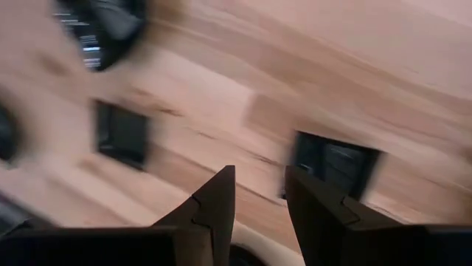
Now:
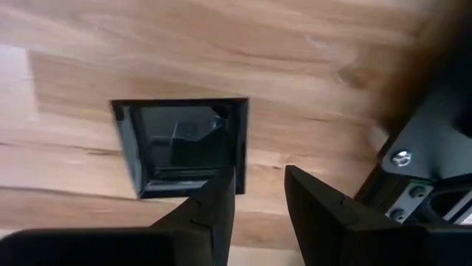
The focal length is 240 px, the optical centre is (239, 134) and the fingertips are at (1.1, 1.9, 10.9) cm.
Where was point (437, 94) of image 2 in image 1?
out of view
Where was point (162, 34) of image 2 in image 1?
[336, 98]
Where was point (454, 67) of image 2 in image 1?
out of view
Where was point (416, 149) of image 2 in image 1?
out of view
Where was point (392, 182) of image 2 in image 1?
out of view
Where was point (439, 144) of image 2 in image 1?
out of view
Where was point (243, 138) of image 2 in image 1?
[366, 179]
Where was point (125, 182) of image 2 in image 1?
[266, 184]
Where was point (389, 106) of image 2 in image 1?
out of view
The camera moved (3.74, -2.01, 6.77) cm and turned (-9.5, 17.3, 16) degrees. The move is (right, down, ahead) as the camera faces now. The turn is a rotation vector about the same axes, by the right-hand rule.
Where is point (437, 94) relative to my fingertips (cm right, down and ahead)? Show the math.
Same point in image 1: out of view, so can't triangulate
Depth by eye ≈ 11.1 cm
Right of the camera ≈ 9.3 cm
Down from the camera ≈ -1.8 cm
Offset = (right, down, depth) − fingertips = (9.3, -1.8, 11.1) − (1.1, 1.9, 10.9) = (8.2, -3.7, 0.2) cm
Would the fingertips close on that exact spot? no
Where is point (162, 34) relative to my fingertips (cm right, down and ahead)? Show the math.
Same point in image 1: (336, 98)
Lens distortion: small
Without the rotation = (336, 98) rotated by (9.5, -17.3, -16) degrees = (243, 45)
Shift in x = 243 − 162 = 81 px
Pixels from centre = 243 − 239 = 4 px
Depth = (focal length × move right − pixels from centre × move ahead) / shift = (240 × 3.74 − 4 × 6.77) / 81 = (897.6 − 27.08) / 81 = 870.52 / 81 = 10.7 cm
Right of the camera = (x − centre x) × depth / focal length = (162 − 239) × 10.7 / 240 = -3.4 cm
Down from the camera = (y − centre y) × depth / focal length = (34 − 134) × 10.7 / 240 = -4.5 cm
Offset = (right, down, depth) − fingertips = (-3.4, -4.5, 10.7) − (1.1, 1.9, 10.9) = (-4.5, -6.4, -0.2) cm
Would the fingertips close on that exact spot? no
